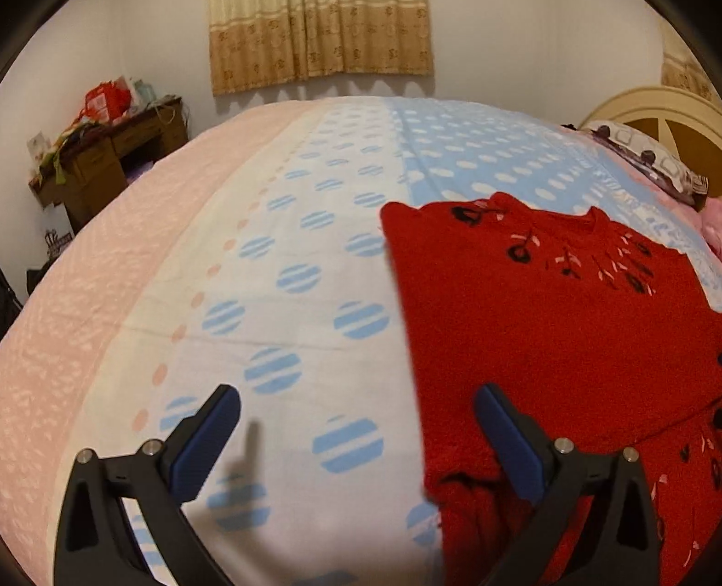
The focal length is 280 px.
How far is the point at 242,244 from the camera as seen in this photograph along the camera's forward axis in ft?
0.714

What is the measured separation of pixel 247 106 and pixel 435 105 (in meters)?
1.544

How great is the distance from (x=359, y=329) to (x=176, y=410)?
0.112m

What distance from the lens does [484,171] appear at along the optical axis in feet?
1.047

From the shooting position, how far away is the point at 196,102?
1.473 meters

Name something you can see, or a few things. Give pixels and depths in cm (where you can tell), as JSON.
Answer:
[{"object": "headboard", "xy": [676, 131]}, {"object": "bed cover", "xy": [280, 278], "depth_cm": 18.7}, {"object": "cluttered wooden desk", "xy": [110, 154]}]

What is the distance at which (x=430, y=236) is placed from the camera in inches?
7.39

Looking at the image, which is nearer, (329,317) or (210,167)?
(329,317)

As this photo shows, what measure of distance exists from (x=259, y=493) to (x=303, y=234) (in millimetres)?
187

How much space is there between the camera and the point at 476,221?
214 mm

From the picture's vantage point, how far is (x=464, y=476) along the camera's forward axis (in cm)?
8.8

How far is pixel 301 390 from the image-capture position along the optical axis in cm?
12.9

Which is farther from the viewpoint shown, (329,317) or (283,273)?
(283,273)

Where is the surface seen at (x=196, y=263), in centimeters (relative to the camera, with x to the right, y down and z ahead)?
(-13.6, -2.6, 20.3)

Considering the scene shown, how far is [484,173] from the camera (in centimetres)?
31.5

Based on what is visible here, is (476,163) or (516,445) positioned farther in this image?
(476,163)

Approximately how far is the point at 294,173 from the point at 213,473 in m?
0.317

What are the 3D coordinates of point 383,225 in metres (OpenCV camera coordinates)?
(0.016, -0.048, 0.192)
